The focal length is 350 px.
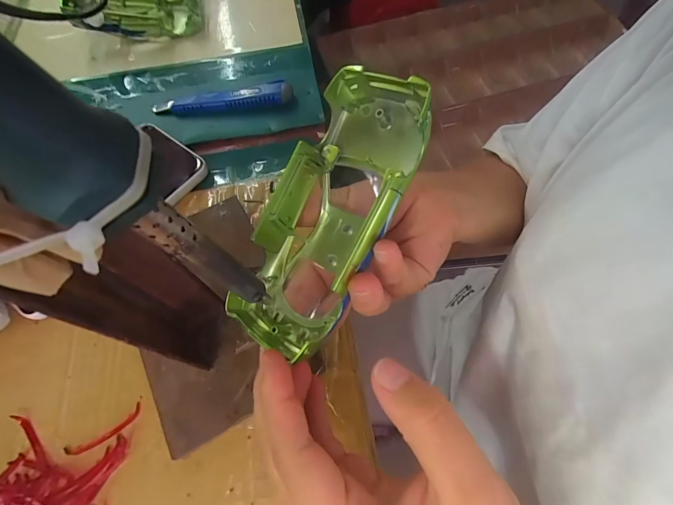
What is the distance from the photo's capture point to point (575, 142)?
0.775ft

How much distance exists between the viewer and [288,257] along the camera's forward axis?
18.5cm

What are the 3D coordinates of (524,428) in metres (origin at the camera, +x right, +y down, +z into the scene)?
(0.108, 0.102, 0.201)

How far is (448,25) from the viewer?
2.694ft

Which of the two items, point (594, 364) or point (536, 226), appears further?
point (536, 226)

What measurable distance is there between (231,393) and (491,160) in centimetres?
27.0

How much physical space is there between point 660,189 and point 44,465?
35.9 centimetres

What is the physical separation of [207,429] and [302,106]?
0.899ft

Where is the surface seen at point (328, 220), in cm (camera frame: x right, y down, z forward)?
(-0.4, -1.7, 18.5)

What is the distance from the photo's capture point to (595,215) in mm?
187

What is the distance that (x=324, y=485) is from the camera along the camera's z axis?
0.400 feet

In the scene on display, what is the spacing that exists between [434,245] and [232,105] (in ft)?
0.785

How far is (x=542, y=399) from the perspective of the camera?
187 millimetres

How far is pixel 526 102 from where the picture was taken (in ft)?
2.181

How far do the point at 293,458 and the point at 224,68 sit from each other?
1.184ft

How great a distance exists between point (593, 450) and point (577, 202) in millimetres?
128

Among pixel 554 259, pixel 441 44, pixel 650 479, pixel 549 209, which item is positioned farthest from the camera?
pixel 441 44

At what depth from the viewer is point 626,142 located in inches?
7.36

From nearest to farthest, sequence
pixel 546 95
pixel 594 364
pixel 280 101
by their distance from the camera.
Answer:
pixel 594 364, pixel 280 101, pixel 546 95

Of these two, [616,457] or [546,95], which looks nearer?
[616,457]

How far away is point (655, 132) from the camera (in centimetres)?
17.5

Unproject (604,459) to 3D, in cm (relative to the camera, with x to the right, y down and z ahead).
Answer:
(11.9, 9.2, 15.4)

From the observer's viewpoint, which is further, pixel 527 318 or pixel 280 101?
pixel 280 101
